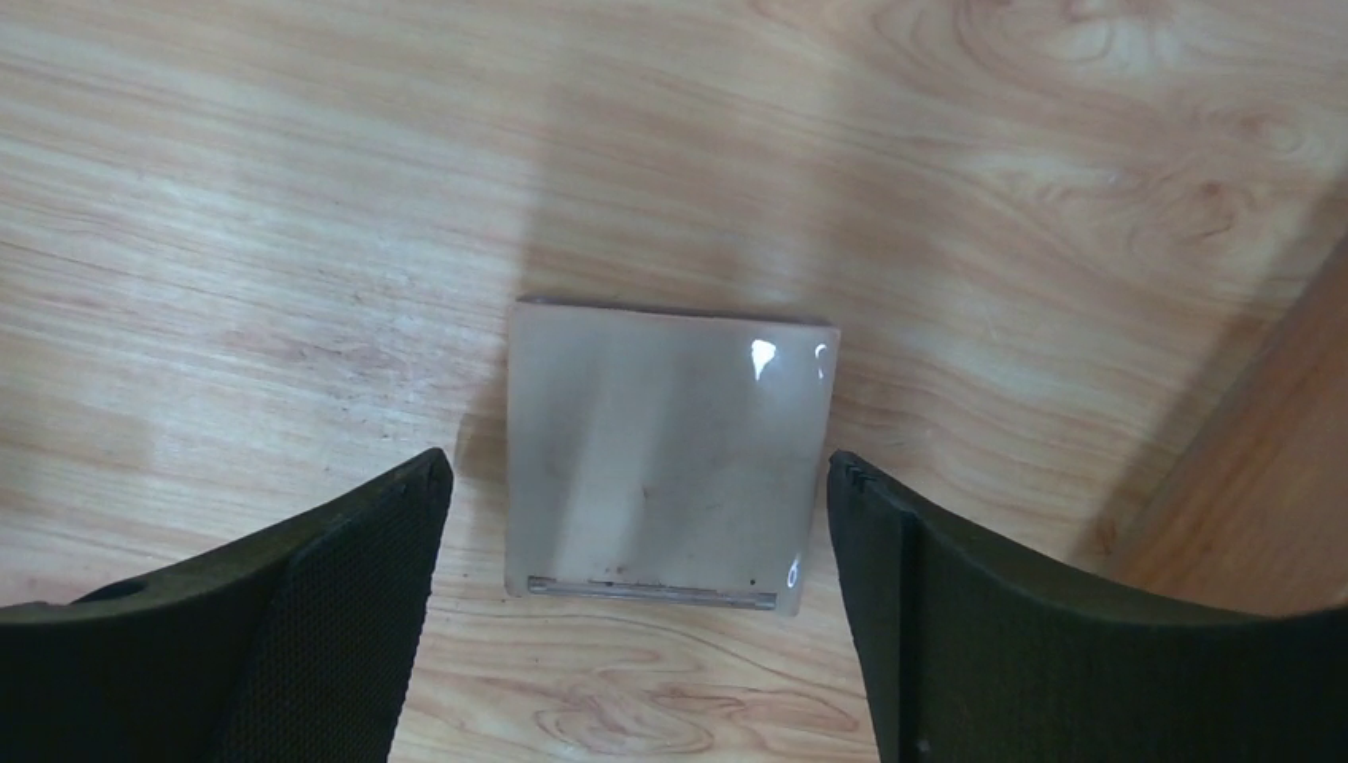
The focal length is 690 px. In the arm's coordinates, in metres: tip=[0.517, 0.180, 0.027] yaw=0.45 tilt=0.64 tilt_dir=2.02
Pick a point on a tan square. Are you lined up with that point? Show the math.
Tan square: pixel (668, 461)
Spot straight below the gripper: (640, 467)
Gap right in the image ≈ 0.006 m
Gap up in the image ≈ 0.003 m
Image right, in the arm's axes = (cos(yaw), sin(yaw)) = (cos(0.45), sin(0.45)) = (0.900, 0.435)
Image up, in the arm's axes = (-sin(yaw), cos(yaw)) = (-0.435, 0.900)
Move = gap right × image right + gap up × image up = 0.006 × (0.900, 0.435) + 0.003 × (-0.435, 0.900) = (0.004, 0.005) m
Goal = tip + move = (0.517, 0.180) + (0.004, 0.005) = (0.521, 0.185) m
Distance to move = √(0.004² + 0.005²) = 0.006 m
Lined up (within 0.02 m)? 0.006 < 0.02, so yes
